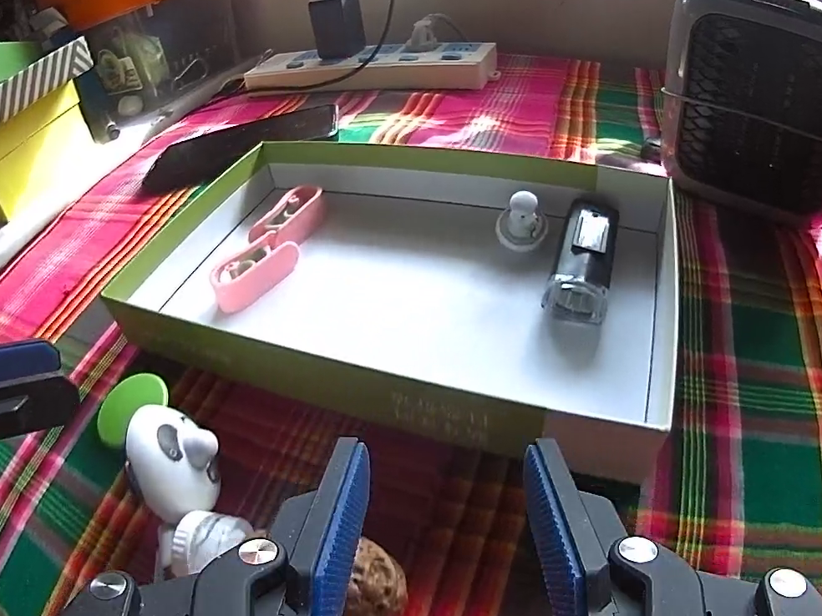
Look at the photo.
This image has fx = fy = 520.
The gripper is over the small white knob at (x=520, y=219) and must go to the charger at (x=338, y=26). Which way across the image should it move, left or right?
left
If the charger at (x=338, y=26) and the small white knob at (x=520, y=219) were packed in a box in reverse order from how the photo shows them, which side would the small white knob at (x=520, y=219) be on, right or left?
left
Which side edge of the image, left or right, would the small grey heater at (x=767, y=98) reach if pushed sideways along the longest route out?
left
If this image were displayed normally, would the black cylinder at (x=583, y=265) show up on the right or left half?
right
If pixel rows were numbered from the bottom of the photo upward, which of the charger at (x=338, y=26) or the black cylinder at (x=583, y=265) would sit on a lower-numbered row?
the black cylinder
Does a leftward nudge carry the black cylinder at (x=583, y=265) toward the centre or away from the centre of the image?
toward the centre
